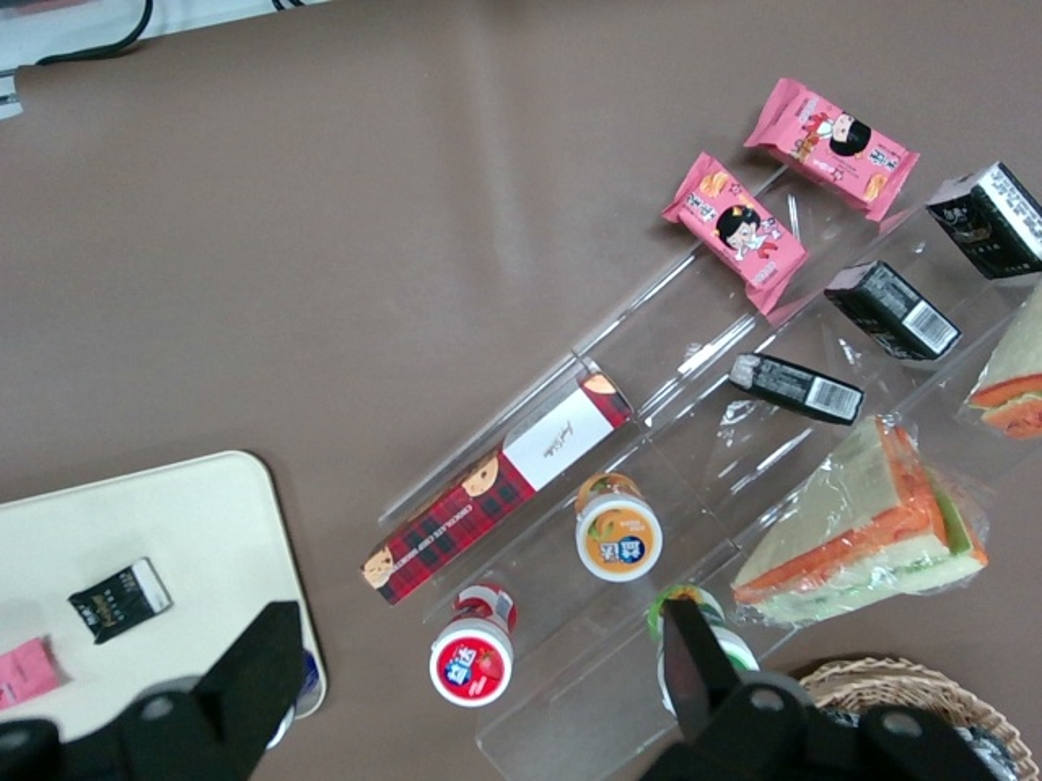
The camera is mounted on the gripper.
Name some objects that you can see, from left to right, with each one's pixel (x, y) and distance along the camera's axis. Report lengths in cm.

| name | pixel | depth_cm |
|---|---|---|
| white tray | [212, 527] | 59.0 |
| red plaid cookie box | [536, 453] | 45.7 |
| clear plastic tray | [582, 700] | 58.3 |
| pink snack packet | [710, 200] | 47.9 |
| pink snack packet | [800, 127] | 47.0 |
| small black box | [814, 394] | 41.1 |
| woven wicker basket | [847, 685] | 52.3 |
| wrapped sandwich | [870, 524] | 32.6 |
| small black box | [873, 296] | 40.3 |
| small black box | [989, 213] | 39.9 |

